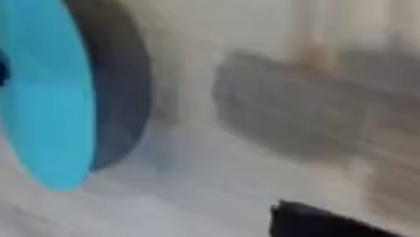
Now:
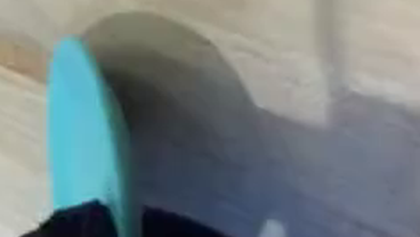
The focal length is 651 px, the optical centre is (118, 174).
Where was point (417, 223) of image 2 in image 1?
[277, 49]
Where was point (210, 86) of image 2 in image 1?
out of view
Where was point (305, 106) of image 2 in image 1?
out of view
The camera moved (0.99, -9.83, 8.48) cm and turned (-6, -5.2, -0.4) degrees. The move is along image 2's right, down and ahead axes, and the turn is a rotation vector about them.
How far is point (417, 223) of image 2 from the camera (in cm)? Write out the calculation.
Match in image 1: (277, 49)
Lens distortion: small
With the camera's turn undone = (277, 49) rotated by (6, 5.2, 0.4) degrees = (348, -27)
Disparity in y = -27 - 223 = -250 px
Pixels from centre = -27 - 174 = -201 px
Depth = (focal length * move down - pixels from centre * move ahead) / disparity = (651 * (-9.83) - (-201) * 8.48) / (-250) = (-6399.33 - (-1704.48)) / (-250) = -4694.85 / (-250) = 18.8 cm
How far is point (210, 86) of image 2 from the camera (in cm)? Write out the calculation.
Match in image 1: out of view, so can't triangulate
Depth: about 21.3 cm
